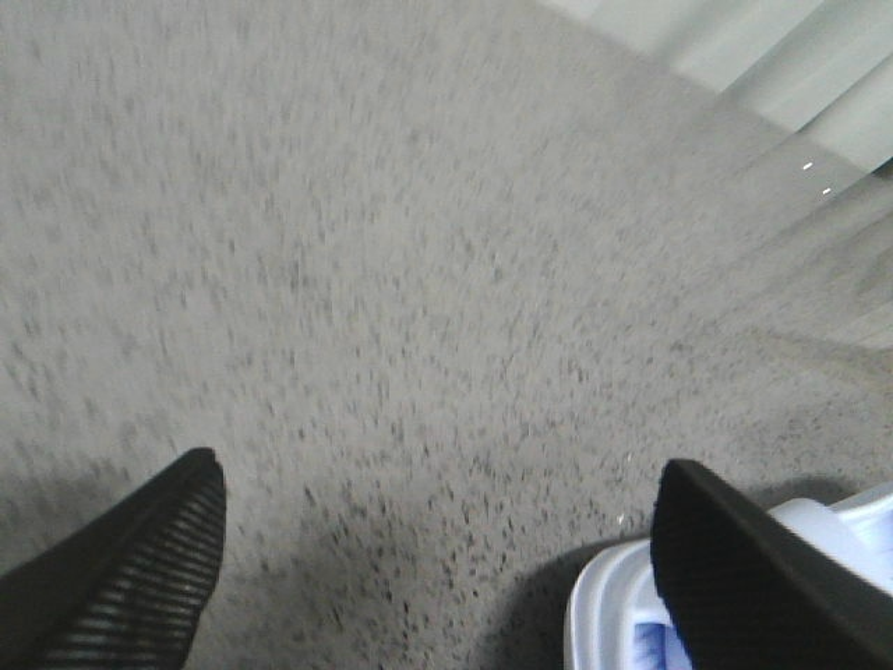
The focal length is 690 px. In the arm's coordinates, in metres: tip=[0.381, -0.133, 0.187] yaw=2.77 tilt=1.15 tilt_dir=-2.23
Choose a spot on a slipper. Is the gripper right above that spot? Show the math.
Slipper: pixel (621, 627)
Spot straight below the gripper: (277, 608)
Error right in the image ~ 0.079 m
Error up in the image ~ 0.003 m
Image right, in the arm's axes = (cos(yaw), sin(yaw)) = (cos(2.77), sin(2.77)) = (-0.932, 0.363)
Image up, in the arm's axes = (-sin(yaw), cos(yaw)) = (-0.363, -0.932)
Move = error right * image right + error up * image up = 0.079 * (-0.932, 0.363) + 0.003 * (-0.363, -0.932) = (-0.075, 0.026) m
New position = tip + move = (0.381, -0.133) + (-0.075, 0.026) = (0.306, -0.107) m
Length of the move = sqrt((-0.075)**2 + 0.026**2) = 0.079 m
Lined up (within 0.02 m)? 0.079 >= 0.02, so no
